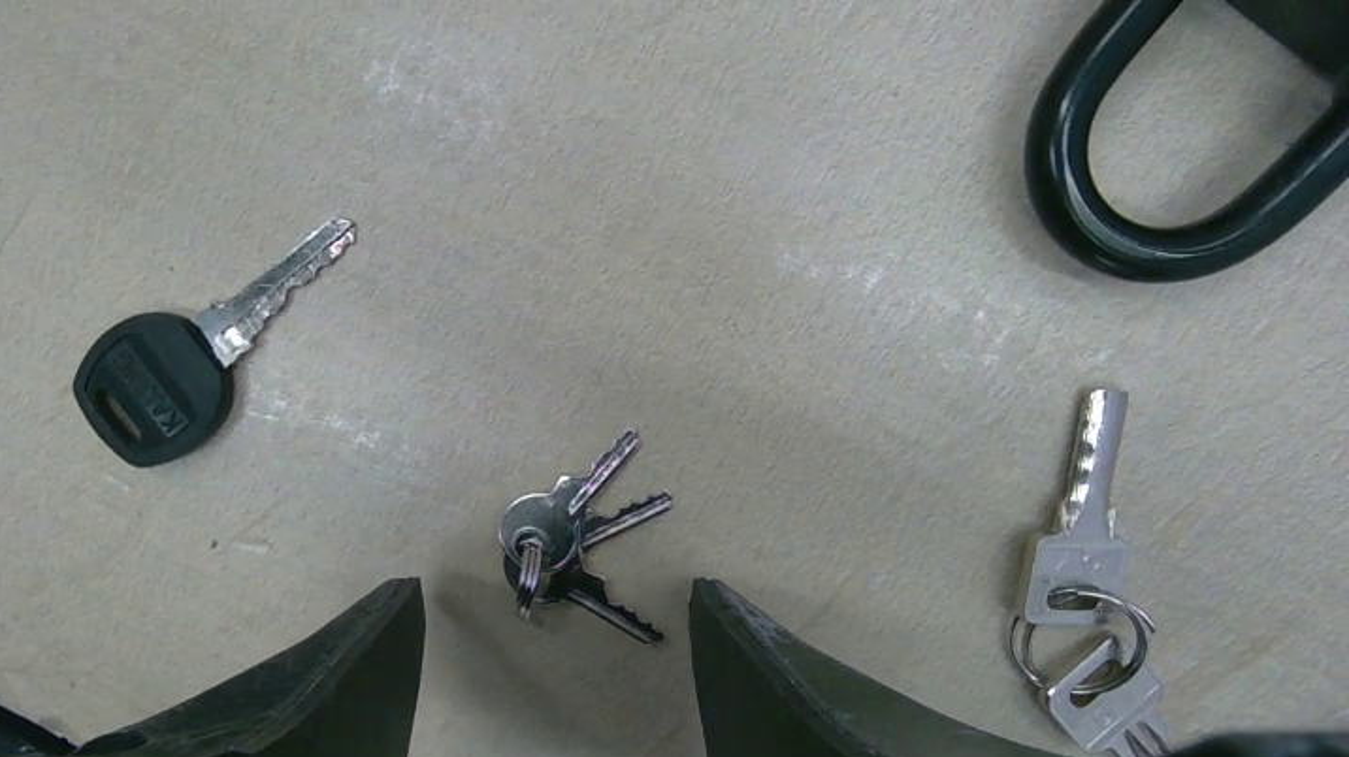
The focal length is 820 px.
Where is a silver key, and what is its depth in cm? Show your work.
Pixel: (1080, 556)
Opposite edges: (1068, 623), (1103, 390)
Apparent size = sqrt((1103 - 1068)^2 + (623 - 390)^2) = 236 px
Actual size ≈ 4.0 cm
Distance from the camera = focal length * actual size / apparent size = 820 * 4.0 / 236 = 13.9 cm
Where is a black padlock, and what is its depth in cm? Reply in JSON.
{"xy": [1140, 253], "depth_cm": 11.8}
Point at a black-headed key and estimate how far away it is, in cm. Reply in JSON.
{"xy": [153, 385], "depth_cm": 15.2}
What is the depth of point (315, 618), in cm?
16.4
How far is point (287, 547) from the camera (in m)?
0.162
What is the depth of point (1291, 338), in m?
0.129
